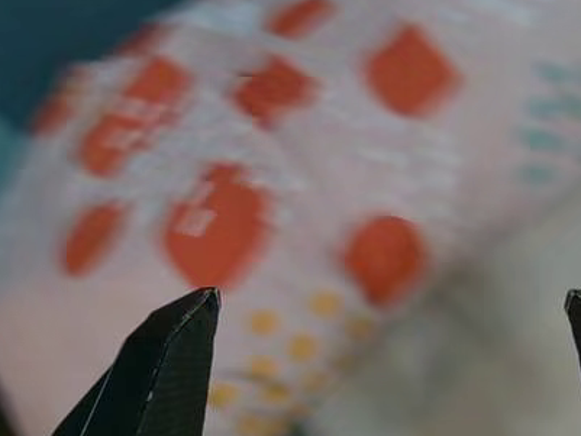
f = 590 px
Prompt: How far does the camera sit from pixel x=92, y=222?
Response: 0.393 meters

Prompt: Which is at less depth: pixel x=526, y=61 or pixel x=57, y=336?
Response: pixel x=526, y=61

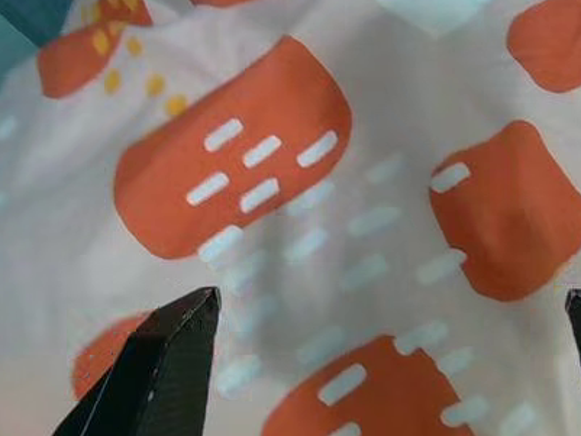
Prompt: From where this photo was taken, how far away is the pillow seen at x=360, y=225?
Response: 0.181 meters

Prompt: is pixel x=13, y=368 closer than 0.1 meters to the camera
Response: no

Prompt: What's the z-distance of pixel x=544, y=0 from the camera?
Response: 0.181 meters

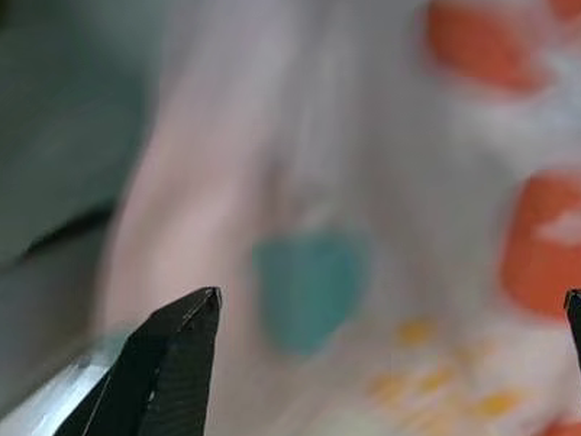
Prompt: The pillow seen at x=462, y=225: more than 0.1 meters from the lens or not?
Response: yes

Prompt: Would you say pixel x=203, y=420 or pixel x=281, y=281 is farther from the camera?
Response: pixel x=281, y=281

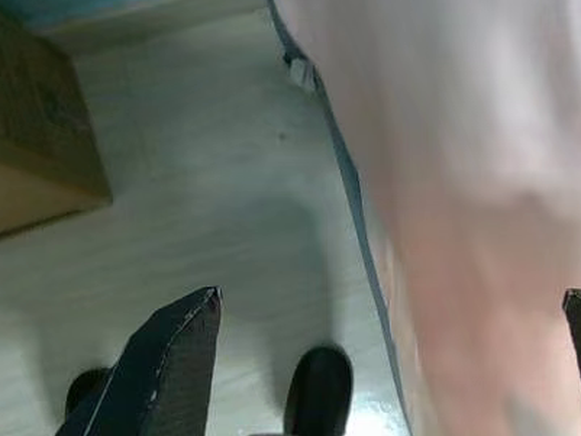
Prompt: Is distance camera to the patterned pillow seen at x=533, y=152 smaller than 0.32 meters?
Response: yes

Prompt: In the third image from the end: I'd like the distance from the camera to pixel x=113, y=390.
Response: 0.080 meters

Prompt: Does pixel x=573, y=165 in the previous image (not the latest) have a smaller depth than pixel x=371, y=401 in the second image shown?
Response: no

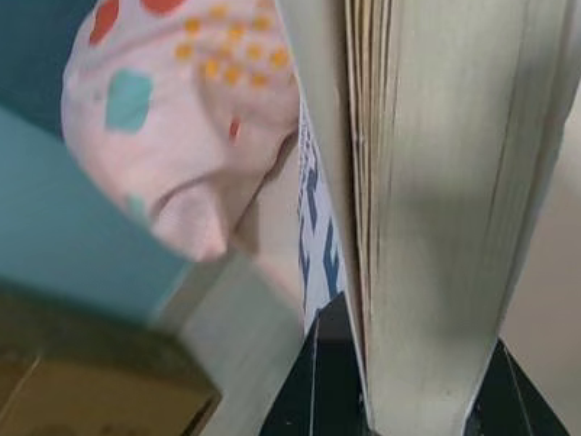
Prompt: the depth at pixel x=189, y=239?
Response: 0.460 meters

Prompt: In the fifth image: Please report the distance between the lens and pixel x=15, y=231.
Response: 0.929 meters

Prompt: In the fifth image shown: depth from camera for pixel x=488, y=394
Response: 0.070 meters

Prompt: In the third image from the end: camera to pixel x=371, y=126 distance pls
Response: 0.223 meters

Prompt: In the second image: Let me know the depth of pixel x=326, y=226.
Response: 0.186 meters

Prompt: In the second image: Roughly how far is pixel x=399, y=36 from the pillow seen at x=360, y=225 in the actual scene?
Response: 0.067 meters

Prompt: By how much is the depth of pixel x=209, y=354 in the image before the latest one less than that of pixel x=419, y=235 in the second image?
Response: 0.067 meters

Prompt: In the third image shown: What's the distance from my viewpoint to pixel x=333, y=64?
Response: 0.231 meters

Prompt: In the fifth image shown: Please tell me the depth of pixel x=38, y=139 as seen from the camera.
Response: 0.888 meters

